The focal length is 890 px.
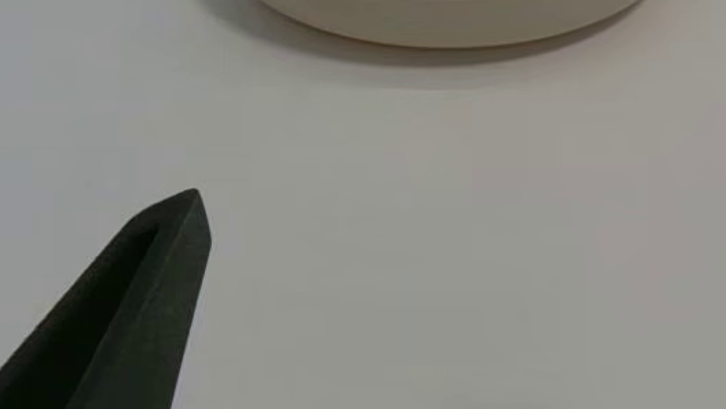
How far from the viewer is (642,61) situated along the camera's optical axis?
1.094 ft

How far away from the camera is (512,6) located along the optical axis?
0.319m

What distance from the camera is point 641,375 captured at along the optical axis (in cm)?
21.8

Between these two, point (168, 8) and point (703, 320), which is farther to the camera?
point (168, 8)

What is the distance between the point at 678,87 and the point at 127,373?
0.272 m

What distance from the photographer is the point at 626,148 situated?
11.50 inches

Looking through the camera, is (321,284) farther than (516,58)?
No

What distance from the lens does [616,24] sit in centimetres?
35.8

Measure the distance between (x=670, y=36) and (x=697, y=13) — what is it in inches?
1.01

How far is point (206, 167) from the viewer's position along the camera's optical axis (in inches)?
12.04

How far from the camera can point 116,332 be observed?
0.095 meters

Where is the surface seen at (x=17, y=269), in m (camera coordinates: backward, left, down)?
(-0.274, 0.100, 0.019)

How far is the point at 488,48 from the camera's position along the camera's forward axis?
0.349 metres

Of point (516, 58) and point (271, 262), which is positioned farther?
point (516, 58)

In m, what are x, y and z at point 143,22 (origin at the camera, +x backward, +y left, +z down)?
(-0.388, 0.089, -0.075)

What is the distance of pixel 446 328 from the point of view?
23.7 cm

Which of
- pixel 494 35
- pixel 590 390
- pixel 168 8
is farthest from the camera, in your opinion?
pixel 168 8

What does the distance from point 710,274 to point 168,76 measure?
21.5cm

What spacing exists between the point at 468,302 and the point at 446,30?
0.122 m

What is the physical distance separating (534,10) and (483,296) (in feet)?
0.419

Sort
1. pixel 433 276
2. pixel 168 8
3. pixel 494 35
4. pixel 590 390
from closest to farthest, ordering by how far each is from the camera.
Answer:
pixel 590 390 → pixel 433 276 → pixel 494 35 → pixel 168 8

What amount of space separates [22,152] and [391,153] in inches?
4.95

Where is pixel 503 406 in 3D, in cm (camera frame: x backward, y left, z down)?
(-21.5, -3.5, 5.0)
